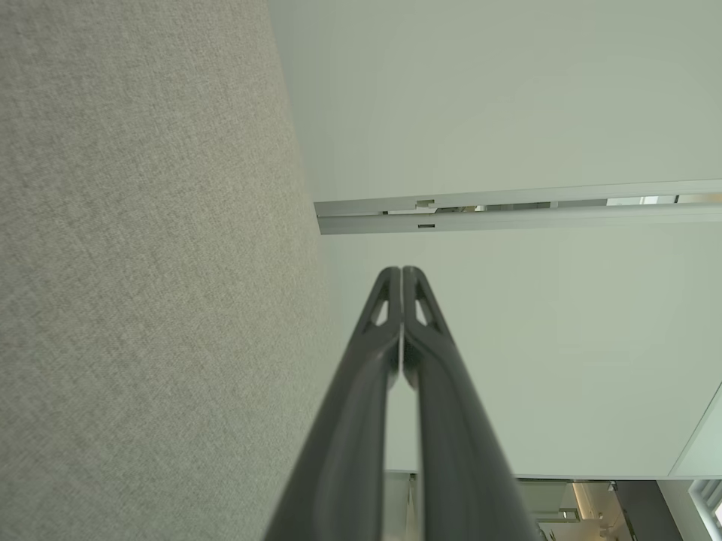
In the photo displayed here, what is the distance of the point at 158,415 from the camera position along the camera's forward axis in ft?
0.659

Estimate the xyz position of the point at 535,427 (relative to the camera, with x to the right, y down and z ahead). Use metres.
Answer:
(0.511, 0.460, 1.043)

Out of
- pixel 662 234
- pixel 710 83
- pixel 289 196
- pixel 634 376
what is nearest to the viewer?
pixel 289 196

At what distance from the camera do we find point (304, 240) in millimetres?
398

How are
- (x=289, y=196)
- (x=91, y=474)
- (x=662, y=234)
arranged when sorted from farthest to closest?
(x=662, y=234) > (x=289, y=196) > (x=91, y=474)

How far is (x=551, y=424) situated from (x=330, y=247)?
2.688 ft

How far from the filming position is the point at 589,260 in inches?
29.06

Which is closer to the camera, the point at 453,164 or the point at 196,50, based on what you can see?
the point at 196,50

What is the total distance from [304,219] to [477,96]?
0.404 metres

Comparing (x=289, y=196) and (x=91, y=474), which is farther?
(x=289, y=196)

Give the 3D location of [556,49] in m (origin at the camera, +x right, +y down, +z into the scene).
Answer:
(0.314, -0.355, 0.544)

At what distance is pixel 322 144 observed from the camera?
2.278 ft

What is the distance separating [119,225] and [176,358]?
79 millimetres

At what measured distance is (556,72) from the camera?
0.561m

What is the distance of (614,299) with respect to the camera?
777 millimetres

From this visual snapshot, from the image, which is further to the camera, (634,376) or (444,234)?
(634,376)

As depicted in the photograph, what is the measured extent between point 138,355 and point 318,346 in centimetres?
24.3

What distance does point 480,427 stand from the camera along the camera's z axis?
0.191 ft

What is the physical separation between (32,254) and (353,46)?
59.1cm

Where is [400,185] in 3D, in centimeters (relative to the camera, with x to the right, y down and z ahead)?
(7.9, -16.8, 70.9)

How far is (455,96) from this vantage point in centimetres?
60.6

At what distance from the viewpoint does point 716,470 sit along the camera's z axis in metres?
1.023

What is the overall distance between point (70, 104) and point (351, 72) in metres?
0.545
